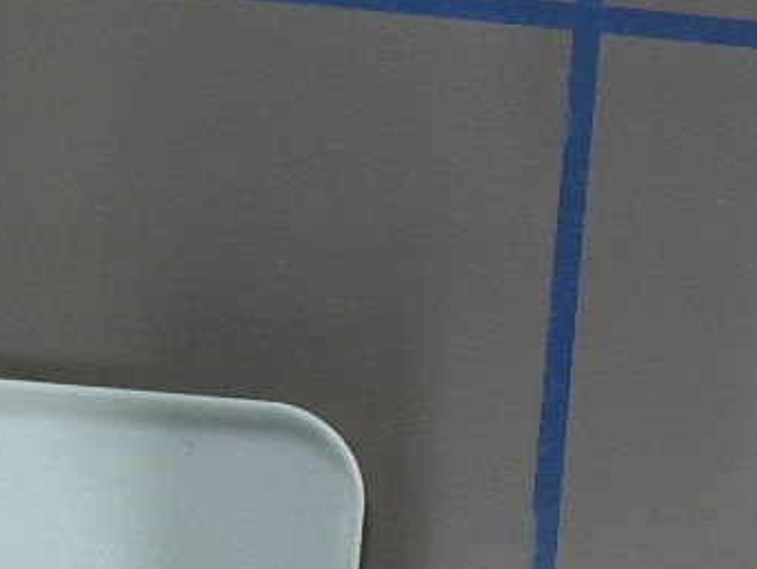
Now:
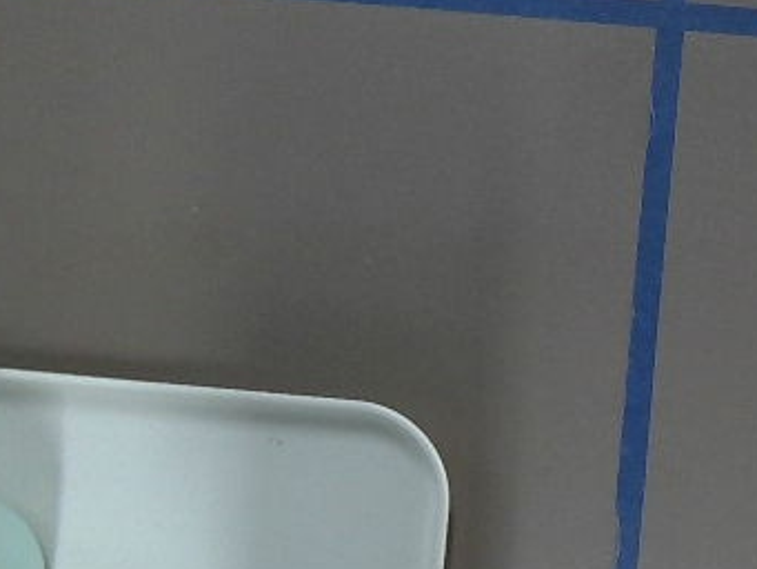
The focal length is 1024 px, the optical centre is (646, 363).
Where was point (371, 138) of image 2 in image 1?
[285, 137]
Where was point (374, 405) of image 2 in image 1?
[285, 406]
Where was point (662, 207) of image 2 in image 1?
[579, 208]
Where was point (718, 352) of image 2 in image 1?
[634, 352]
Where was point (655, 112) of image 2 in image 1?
[572, 113]
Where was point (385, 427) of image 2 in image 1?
[297, 428]
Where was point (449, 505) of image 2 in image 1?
[364, 506]
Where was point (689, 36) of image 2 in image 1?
[605, 39]
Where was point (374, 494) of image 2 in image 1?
[287, 496]
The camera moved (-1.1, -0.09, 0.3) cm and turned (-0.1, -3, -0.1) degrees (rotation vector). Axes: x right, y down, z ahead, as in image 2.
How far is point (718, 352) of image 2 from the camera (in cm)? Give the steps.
Same point in image 1: (634, 352)
Lens distortion: small
With the camera's turn undone = (634, 352) rotated by (0.1, 3, 0.1) degrees = (688, 350)
Disparity in x = 688 - 718 = -30 px
Pixels from centre = 688 - 646 = 42 px
Depth = (focal length · move right - pixels from centre · move ahead) / disparity = (1024 · (-1.1) - 42 · 0.3) / (-30) = (-1126.4 - 12.6) / (-30) = -1139 / (-30) = 38.0 cm
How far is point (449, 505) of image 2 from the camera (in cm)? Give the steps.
Same point in image 1: (364, 506)
Lens distortion: small
With the camera's turn undone = (364, 506) rotated by (0.1, 3, 0.1) degrees = (421, 502)
Disparity in x = 421 - 449 = -28 px
Pixels from centre = 421 - 646 = -225 px
Depth = (focal length · move right - pixels from centre · move ahead) / disparity = (1024 · (-1.1) - (-225) · 0.3) / (-28) = (-1126.4 - (-67.5)) / (-28) = -1058.9 / (-28) = 37.8 cm
